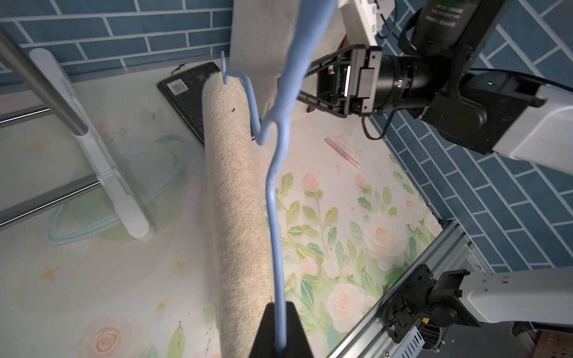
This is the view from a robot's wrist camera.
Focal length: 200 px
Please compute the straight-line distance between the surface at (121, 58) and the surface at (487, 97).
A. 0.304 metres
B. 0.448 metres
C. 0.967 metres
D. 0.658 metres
D
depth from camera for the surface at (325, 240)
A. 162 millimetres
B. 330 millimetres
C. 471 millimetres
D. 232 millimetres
C
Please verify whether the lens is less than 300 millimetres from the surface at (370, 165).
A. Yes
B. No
B
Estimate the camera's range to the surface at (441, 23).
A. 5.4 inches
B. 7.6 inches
B
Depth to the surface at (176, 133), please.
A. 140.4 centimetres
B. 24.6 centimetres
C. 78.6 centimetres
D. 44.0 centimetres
D
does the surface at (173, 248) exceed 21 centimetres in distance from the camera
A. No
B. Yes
B
